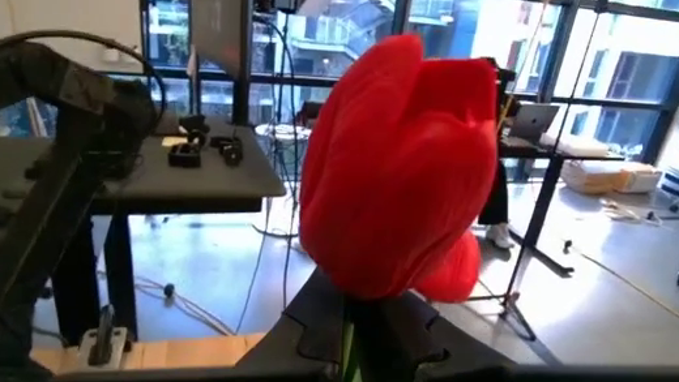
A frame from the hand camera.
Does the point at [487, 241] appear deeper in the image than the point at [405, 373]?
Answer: yep
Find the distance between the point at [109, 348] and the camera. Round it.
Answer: approx. 0.5 meters
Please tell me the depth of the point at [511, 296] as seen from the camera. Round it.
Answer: approx. 2.4 meters
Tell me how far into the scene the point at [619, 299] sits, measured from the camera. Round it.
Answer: approx. 2.5 meters
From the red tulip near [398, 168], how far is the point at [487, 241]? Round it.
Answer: approx. 3.2 meters
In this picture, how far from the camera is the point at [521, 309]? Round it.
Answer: approx. 2.3 meters
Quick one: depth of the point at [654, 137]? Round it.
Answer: approx. 4.8 meters
